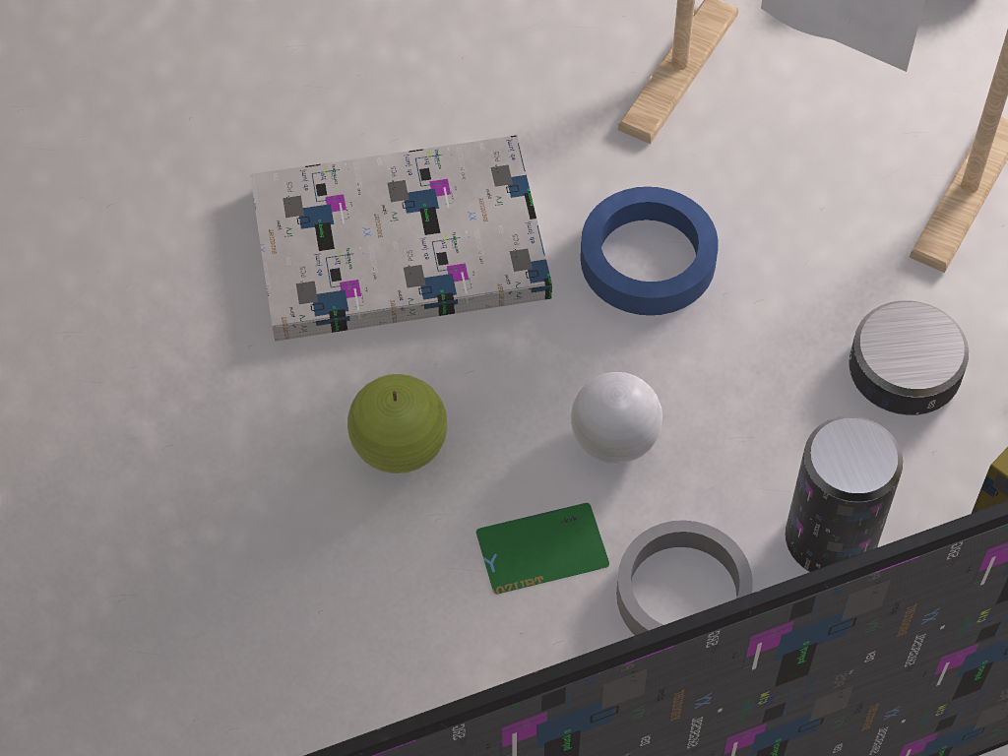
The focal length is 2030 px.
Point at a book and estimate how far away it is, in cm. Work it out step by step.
Position in the image: (399, 237)
Edge pixels: (262, 257), (536, 215)
Apparent span = √((536 - 262)² + (257 - 215)²) = 277 px
Actual span ≈ 21.5 cm
Distance = focal length · actual span / apparent span = 2030 · 21.5 / 277 = 157.6 cm
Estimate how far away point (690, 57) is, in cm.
168.3
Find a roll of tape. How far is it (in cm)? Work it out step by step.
Position in the image: (657, 210)
Edge pixels: (581, 245), (716, 256)
Apparent span = √((716 - 581)² + (256 - 245)²) = 135 px
Actual span ≈ 10.4 cm
Distance = focal length · actual span / apparent span = 2030 · 10.4 / 135 = 156.4 cm
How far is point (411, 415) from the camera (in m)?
1.441
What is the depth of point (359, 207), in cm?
159.3
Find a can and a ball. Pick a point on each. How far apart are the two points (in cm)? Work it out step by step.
Can: at (909, 357), depth ≈ 149.8 cm
Ball: at (616, 417), depth ≈ 144.1 cm
Offset in the image plane ≈ 22.3 cm
Depth offset = 149.8 - 144.1 = 5.7 cm
Straight-line distance = √(offset in the image plane² + depth offset²) = √(22.3² + 5.7²) = 23.0 cm
